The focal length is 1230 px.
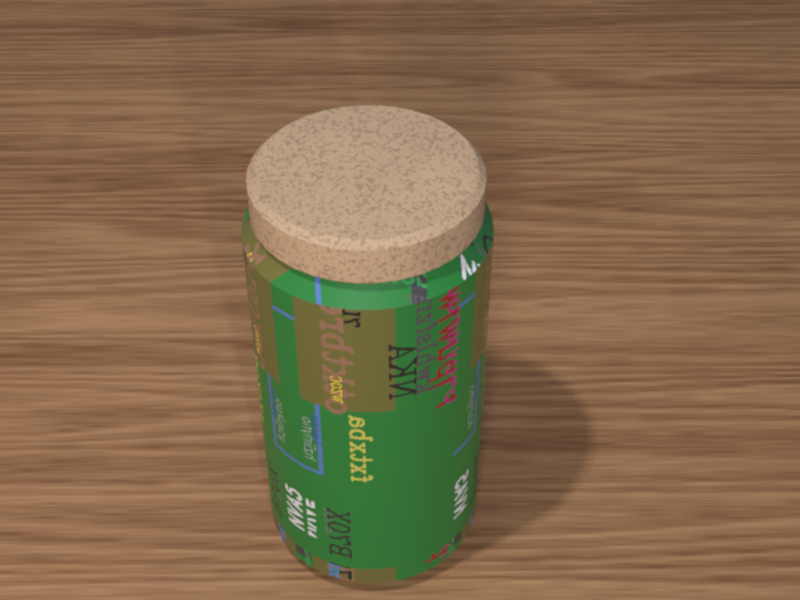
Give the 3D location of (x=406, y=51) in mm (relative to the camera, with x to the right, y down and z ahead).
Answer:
(4, -135, 666)

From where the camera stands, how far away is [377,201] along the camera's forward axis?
32.5 cm

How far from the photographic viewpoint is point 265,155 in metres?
0.34

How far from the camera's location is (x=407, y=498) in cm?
37.9

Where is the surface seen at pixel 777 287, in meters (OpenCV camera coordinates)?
(0.161, -0.005, 0.523)

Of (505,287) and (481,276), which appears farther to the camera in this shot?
(505,287)

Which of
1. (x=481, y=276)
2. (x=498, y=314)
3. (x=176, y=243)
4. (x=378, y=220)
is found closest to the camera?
(x=378, y=220)

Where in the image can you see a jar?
(369, 335)

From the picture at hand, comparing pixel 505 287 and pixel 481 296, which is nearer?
pixel 481 296

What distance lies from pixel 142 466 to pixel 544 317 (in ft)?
0.57

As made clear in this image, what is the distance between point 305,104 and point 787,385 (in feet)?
0.92

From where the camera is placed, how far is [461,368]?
0.36m

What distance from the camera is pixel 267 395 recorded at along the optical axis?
37.1 centimetres

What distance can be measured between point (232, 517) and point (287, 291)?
0.13m

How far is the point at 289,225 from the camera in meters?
0.32

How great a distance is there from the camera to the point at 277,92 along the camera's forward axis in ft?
2.09

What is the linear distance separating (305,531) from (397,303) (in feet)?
0.36

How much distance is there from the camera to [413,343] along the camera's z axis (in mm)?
335
